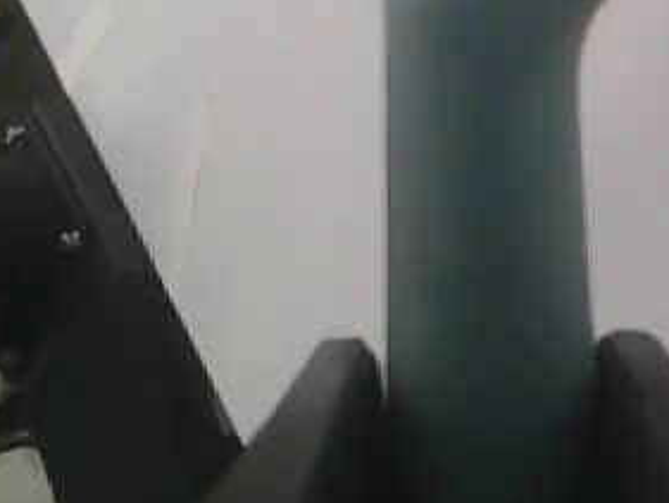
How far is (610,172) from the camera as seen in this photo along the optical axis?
317 mm

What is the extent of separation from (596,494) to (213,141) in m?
0.370

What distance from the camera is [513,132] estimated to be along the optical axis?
0.106 metres

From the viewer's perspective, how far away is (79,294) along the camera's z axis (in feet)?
1.706

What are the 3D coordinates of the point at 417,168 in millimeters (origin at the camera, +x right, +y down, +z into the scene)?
(8, -8, 110)

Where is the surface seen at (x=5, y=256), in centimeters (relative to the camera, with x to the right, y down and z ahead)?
(-13.6, 0.1, 51.3)

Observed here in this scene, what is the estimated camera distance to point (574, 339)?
110 mm

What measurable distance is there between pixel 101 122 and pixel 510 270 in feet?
1.471

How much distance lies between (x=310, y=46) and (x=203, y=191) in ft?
0.267

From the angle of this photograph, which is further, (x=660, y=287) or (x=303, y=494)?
(x=660, y=287)

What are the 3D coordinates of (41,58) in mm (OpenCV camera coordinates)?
(-143, -96, 591)

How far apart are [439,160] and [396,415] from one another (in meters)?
0.025

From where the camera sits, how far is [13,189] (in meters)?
0.519

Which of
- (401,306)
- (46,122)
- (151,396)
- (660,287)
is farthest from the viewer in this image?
(46,122)

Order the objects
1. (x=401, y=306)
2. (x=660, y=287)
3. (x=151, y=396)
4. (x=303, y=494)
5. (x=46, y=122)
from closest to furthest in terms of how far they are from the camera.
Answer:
(x=303, y=494), (x=401, y=306), (x=660, y=287), (x=151, y=396), (x=46, y=122)

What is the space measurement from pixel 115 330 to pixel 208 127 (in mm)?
96

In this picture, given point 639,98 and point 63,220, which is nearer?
point 639,98

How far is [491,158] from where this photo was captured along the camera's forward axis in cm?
10.6

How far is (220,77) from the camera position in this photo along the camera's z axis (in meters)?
0.465

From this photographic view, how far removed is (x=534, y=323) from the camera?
0.108 m

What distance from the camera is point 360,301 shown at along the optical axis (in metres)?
0.395

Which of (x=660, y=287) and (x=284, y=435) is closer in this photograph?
(x=284, y=435)

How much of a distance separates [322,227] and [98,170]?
159 mm
